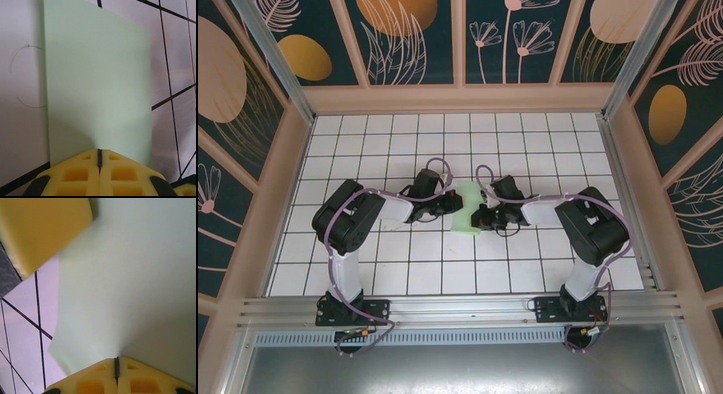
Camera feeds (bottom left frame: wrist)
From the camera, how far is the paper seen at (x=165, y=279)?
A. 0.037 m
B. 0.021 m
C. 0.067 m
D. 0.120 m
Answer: C
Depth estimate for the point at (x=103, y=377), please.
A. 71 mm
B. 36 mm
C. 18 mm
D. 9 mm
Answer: A
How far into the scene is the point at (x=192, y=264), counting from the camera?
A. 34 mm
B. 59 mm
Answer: B
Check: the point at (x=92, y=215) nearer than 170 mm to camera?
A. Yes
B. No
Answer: A
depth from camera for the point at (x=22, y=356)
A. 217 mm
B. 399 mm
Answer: A
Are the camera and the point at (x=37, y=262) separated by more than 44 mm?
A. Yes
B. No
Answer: A
